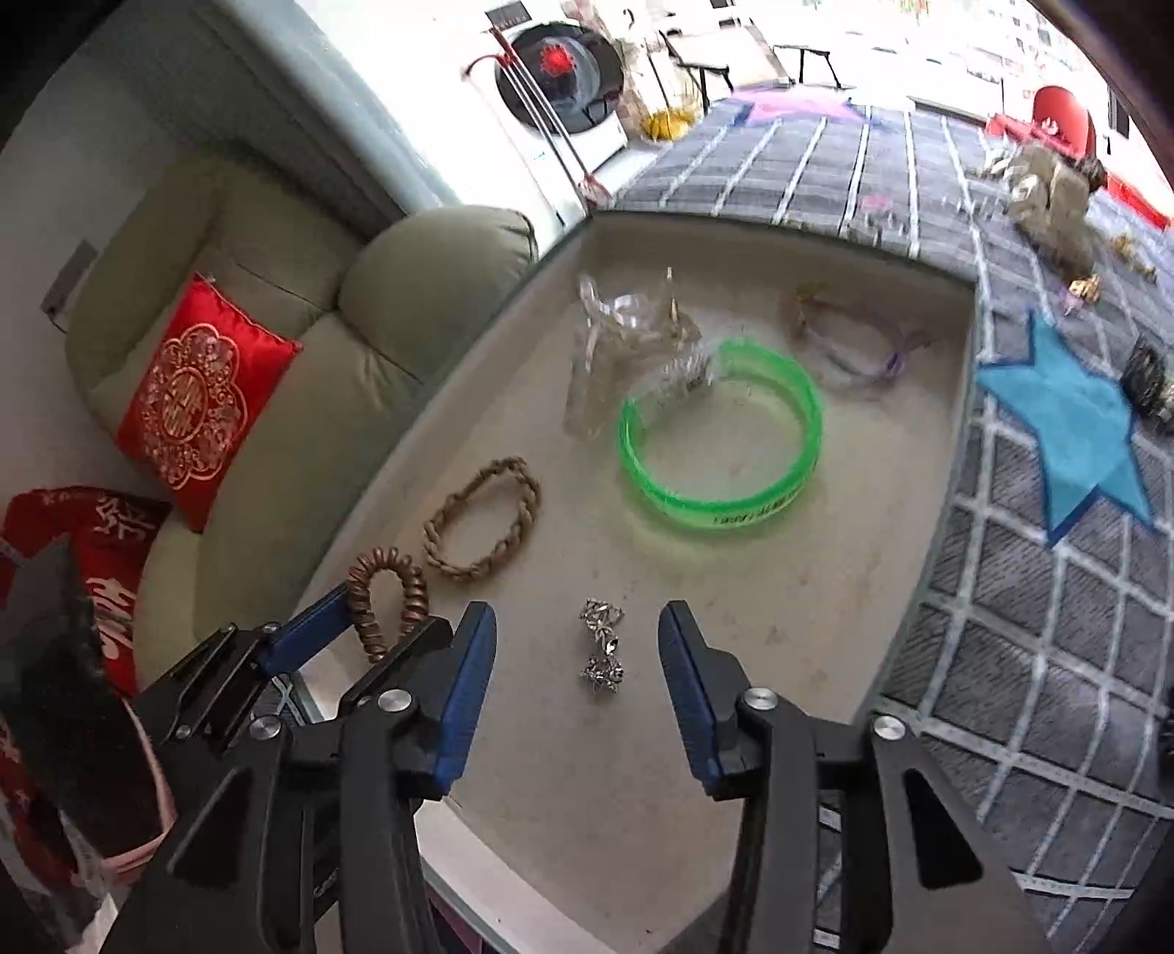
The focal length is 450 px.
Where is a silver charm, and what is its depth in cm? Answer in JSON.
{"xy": [601, 671], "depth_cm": 14.5}
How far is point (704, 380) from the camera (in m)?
0.177
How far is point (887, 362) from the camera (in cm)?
14.6
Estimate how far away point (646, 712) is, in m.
0.135
